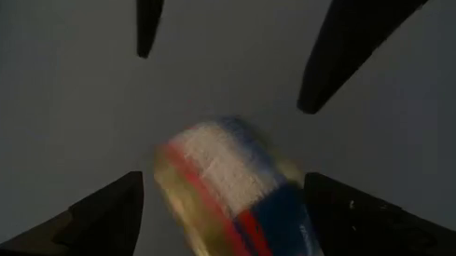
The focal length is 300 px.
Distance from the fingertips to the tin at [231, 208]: 0.8 centimeters.
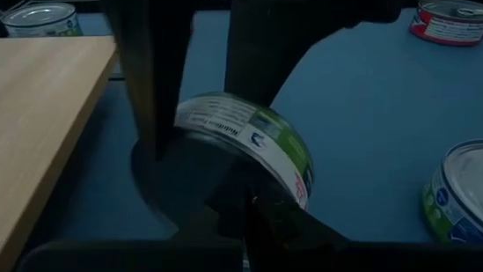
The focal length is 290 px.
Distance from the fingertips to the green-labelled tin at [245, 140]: 1.8 centimeters.
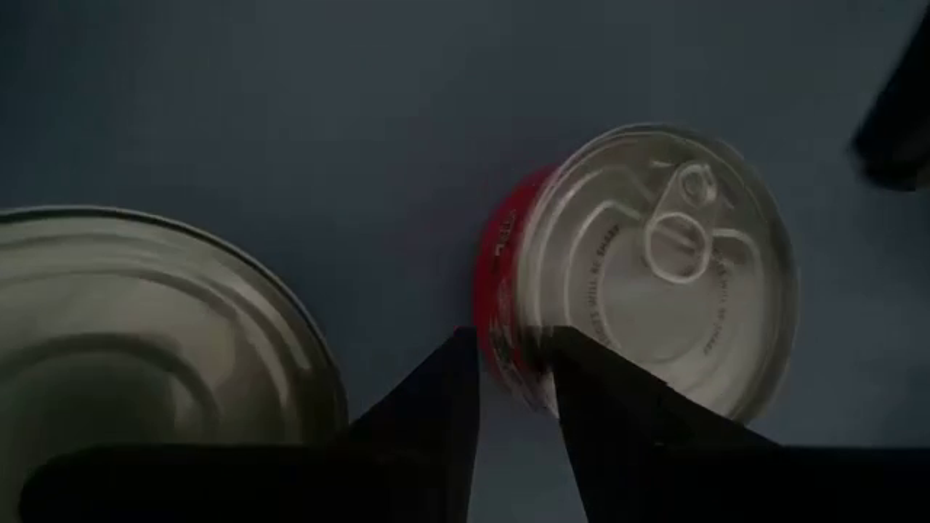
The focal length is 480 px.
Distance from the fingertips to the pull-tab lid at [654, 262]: 3.9 centimeters.
